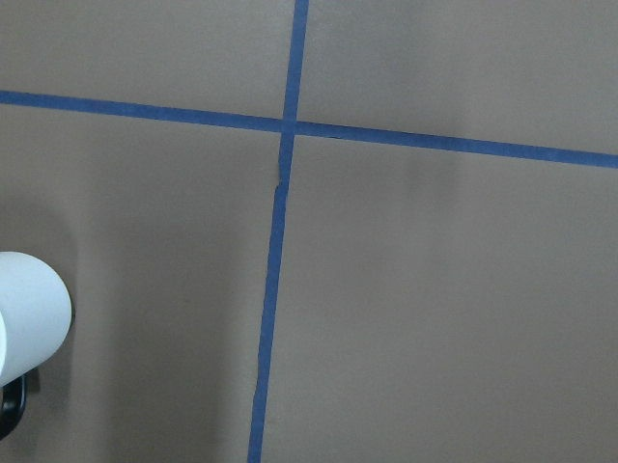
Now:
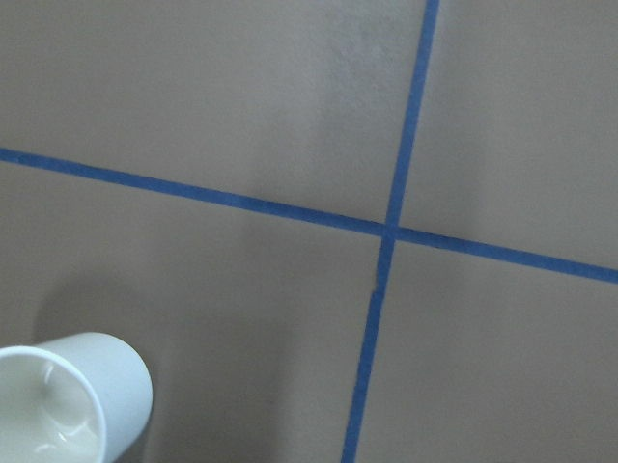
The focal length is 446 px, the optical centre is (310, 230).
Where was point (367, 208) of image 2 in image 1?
[264, 105]
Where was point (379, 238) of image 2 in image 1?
[278, 134]
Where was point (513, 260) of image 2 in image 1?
[409, 145]
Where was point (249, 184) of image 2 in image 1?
[144, 91]
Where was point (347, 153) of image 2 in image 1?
[239, 51]
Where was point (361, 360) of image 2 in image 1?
[271, 253]
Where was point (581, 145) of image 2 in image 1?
[471, 24]
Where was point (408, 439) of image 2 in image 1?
[321, 321]
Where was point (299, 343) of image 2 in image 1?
[210, 243]
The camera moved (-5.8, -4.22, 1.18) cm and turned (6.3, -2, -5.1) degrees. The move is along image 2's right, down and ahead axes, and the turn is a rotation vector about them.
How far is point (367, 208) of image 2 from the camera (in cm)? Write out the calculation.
In image 1: (264, 105)
Lens distortion: small
Corrected for the turn = (264, 105) rotated by (-6.3, 2, 5.1) degrees = (289, 154)
Shift in x = 289 - 367 = -78 px
Pixels from centre = 289 - 310 = -21 px
Depth = (focal length × move right - pixels from centre × move ahead) / shift = (446 × (-5.8) - (-21) × 1.18) / (-78) = (-2586.8 - (-24.78)) / (-78) = -2562.02 / (-78) = 32.8 cm
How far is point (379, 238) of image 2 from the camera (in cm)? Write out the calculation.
In image 1: (278, 134)
Lens distortion: small
Corrected for the turn = (278, 134) rotated by (-6.3, 2, 5.1) degrees = (300, 183)
Shift in x = 300 - 379 = -79 px
Pixels from centre = 300 - 310 = -10 px
Depth = (focal length × move right - pixels from centre × move ahead) / shift = (446 × (-5.8) - (-10) × 1.18) / (-79) = (-2586.8 - (-11.8)) / (-79) = -2575 / (-79) = 32.6 cm
